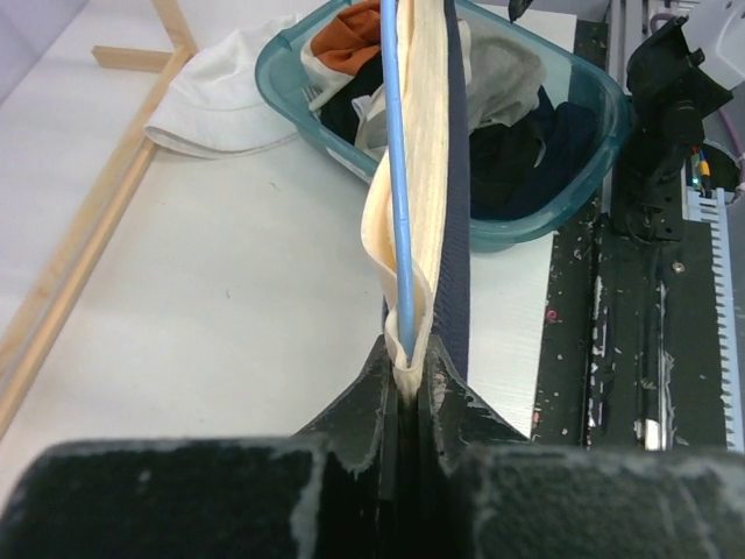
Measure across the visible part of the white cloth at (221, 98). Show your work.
True span ≈ 14.5 cm
Opposite edges: (219, 158), (223, 40)
Span in the image = √((223 − 219)² + (158 − 40)²) = 118 px
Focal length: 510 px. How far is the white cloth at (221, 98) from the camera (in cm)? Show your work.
Depth = focal length × true span / span in the image = 510 × 14.5 / 118 = 62.7 cm
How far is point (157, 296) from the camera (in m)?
0.498
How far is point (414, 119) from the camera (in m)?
0.171
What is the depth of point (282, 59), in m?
0.544
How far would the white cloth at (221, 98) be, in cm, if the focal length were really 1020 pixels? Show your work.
Depth = focal length × true span / span in the image = 1020 × 14.5 / 118 = 125.3 cm
